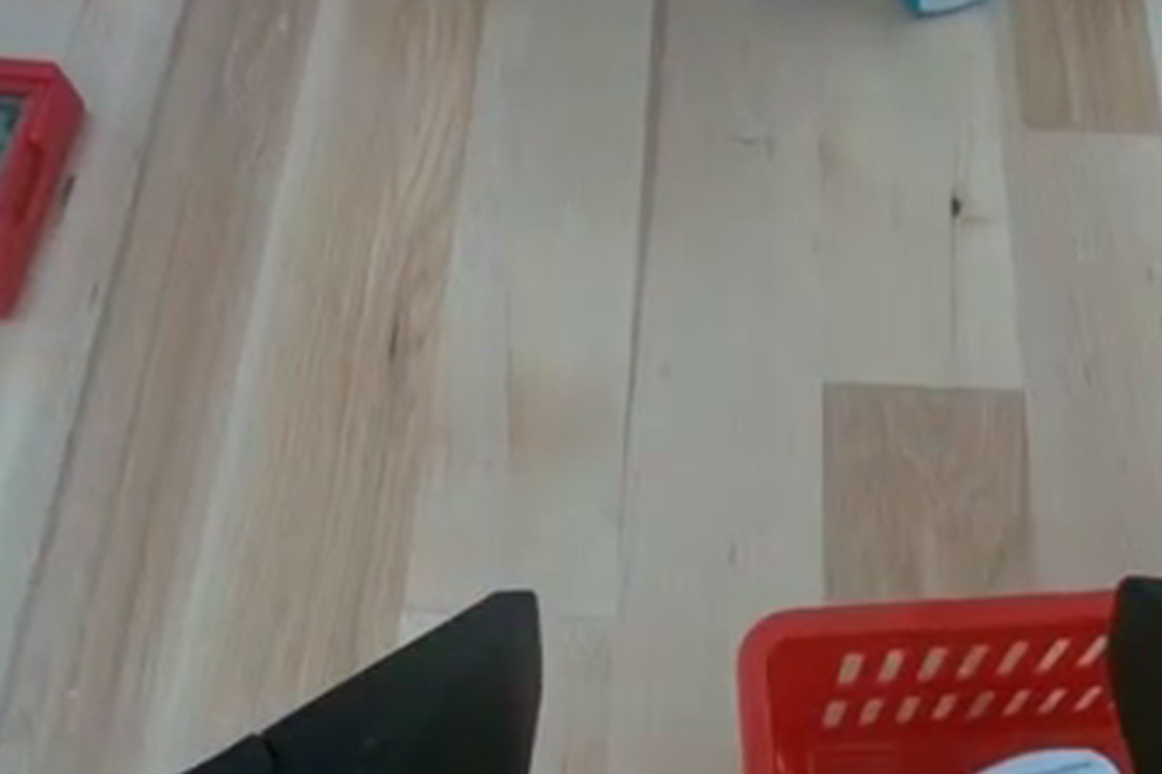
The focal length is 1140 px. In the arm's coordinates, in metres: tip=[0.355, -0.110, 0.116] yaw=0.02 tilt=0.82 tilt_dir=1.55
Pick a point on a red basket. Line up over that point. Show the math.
Red basket: at (904, 695)
Going straight down, the gripper lands at: (789, 762)
Offset right in the picture ≈ 0.023 m
Offset up in the picture ≈ 0.018 m
Picture right, in the arm's axes = (cos(yaw), sin(yaw)) = (cos(0.02), sin(0.02)) = (1.000, 0.020)
Picture up, in the arm's axes = (-sin(yaw), cos(yaw)) = (-0.020, 1.000)
Move = offset right × picture right + offset up × picture up = 0.023 × (1.000, 0.020) + 0.018 × (-0.020, 1.000) = (0.023, 0.018) m
New position = tip + move = (0.355, -0.110) + (0.023, 0.018) = (0.378, -0.092) m
Length of the move = √(0.023² + 0.018²) = 0.029 m
Lined up before moving (within 0.02 m)? 0.029 ≥ 0.02, so no
